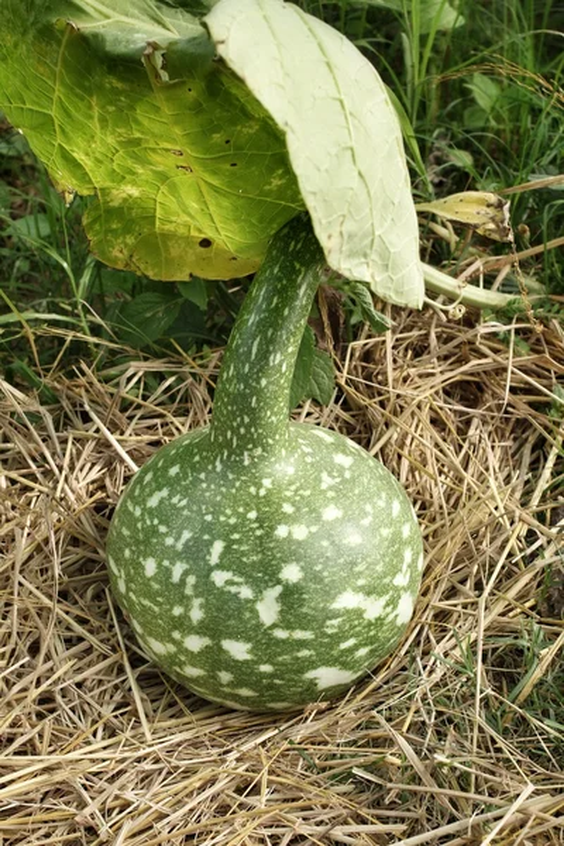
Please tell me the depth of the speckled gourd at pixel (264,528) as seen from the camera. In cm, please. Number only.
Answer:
95.6
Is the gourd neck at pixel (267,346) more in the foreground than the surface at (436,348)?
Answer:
yes
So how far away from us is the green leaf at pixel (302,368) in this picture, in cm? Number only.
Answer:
108.0
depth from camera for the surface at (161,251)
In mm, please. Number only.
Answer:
1050
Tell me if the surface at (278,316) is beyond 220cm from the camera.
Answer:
no
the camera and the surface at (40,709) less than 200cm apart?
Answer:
yes
